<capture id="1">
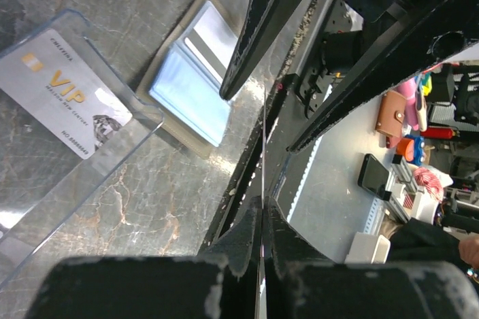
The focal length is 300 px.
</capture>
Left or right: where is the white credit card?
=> left
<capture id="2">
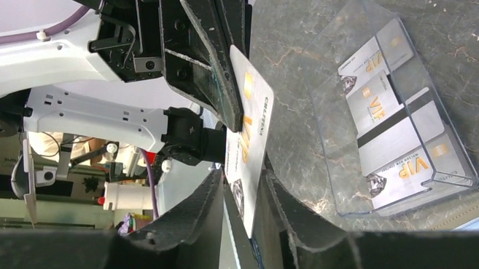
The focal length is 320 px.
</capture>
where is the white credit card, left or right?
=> right
